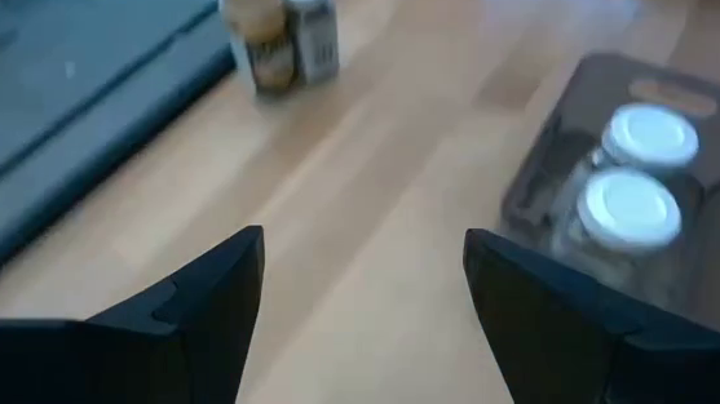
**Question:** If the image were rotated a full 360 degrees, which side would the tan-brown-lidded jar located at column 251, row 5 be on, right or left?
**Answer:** left

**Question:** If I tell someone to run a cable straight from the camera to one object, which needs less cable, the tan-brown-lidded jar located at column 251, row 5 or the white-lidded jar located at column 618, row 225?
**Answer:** the white-lidded jar

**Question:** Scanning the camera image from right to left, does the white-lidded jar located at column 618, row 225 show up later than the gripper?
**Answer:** no

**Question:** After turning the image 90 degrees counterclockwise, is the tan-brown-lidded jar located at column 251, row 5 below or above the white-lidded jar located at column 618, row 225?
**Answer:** below

